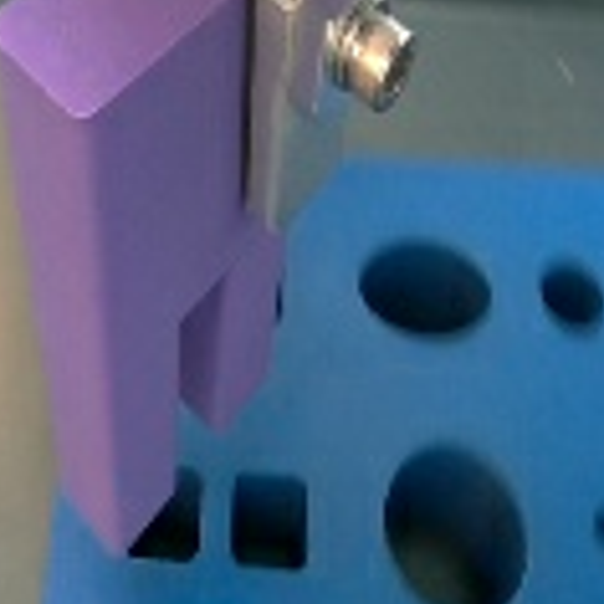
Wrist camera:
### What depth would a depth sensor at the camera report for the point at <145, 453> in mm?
163

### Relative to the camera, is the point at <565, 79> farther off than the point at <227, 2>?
Yes

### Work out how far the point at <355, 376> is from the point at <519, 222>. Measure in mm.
81

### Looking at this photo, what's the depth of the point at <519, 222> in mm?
305

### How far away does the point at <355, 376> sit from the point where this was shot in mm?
270

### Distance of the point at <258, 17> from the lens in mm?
119

